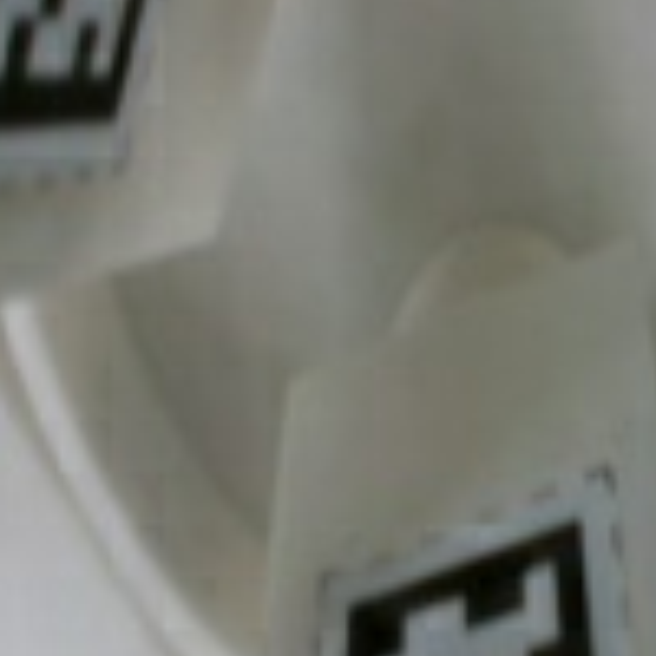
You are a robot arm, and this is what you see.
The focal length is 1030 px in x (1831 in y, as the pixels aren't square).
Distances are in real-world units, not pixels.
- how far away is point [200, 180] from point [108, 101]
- roughly 1.9 cm
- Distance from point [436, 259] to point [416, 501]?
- roughly 4.2 cm
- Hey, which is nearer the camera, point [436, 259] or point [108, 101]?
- point [108, 101]
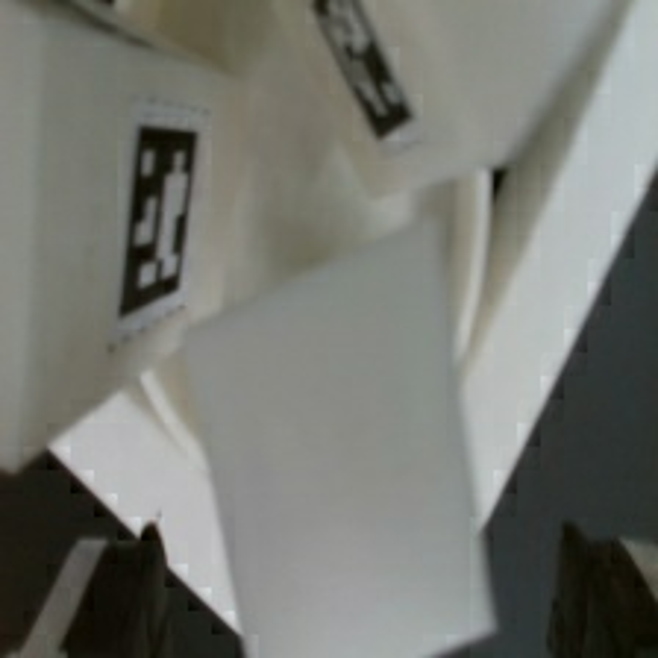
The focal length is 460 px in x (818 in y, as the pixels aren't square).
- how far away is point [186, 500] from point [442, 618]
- roughly 8.7 cm
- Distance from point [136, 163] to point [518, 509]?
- roughly 14.4 cm
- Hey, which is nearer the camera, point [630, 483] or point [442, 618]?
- point [442, 618]
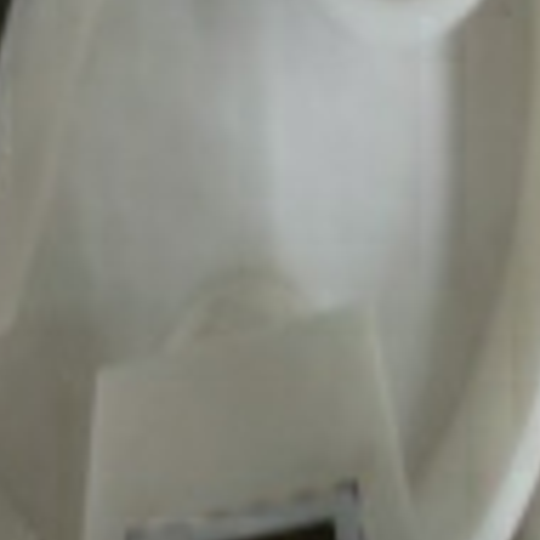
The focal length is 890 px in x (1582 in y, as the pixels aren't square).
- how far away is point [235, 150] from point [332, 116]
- roughly 1.5 cm
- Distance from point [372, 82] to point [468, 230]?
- roughly 1.9 cm
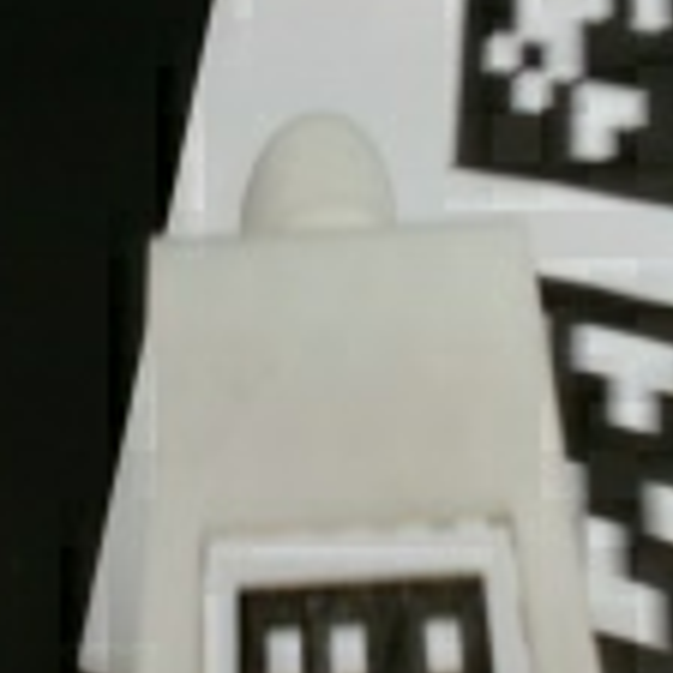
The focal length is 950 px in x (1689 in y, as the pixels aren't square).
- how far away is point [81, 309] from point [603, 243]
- roughly 9.7 cm
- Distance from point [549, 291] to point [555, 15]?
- roughly 4.6 cm
